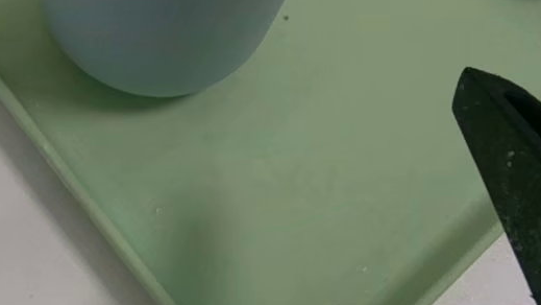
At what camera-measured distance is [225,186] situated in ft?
0.625

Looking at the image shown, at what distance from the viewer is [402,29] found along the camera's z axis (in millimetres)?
223

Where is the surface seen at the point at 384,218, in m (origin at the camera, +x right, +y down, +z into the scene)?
(0.031, 0.018, 0.199)

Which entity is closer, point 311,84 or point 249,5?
point 249,5

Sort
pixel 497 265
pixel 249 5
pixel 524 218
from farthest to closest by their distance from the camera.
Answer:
pixel 497 265
pixel 249 5
pixel 524 218

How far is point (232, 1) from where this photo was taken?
0.467 ft

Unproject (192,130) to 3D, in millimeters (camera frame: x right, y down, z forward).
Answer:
(-23, -7, 194)

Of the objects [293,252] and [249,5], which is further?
[293,252]

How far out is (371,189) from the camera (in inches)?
7.91

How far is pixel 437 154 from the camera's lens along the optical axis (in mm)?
210

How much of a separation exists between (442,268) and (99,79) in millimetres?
109

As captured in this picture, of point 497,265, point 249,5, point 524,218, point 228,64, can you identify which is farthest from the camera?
point 497,265

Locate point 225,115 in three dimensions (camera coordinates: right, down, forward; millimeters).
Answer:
(-14, -11, 198)

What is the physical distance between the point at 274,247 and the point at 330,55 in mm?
64

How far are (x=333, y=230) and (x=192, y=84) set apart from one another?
0.056 metres

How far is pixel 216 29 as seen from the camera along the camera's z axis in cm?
15.3

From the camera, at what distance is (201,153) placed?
0.192 m

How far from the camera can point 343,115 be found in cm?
20.7

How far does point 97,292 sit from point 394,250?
0.271 feet

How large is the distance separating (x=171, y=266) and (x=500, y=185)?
9.2cm

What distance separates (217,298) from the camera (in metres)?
0.179

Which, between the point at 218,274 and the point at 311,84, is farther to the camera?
the point at 311,84

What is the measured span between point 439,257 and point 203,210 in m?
0.067
